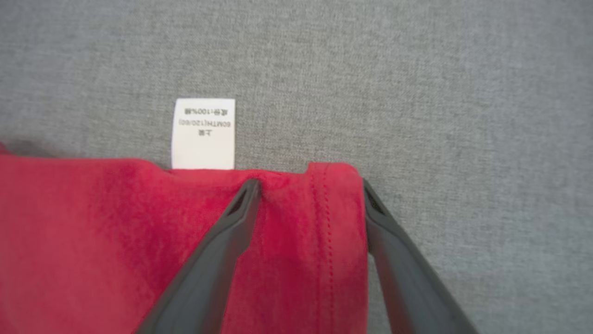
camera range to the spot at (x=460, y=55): 10cm
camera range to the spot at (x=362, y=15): 11cm
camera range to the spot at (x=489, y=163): 10cm
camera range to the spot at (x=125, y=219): 10cm
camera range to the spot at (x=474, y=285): 9cm
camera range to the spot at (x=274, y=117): 10cm
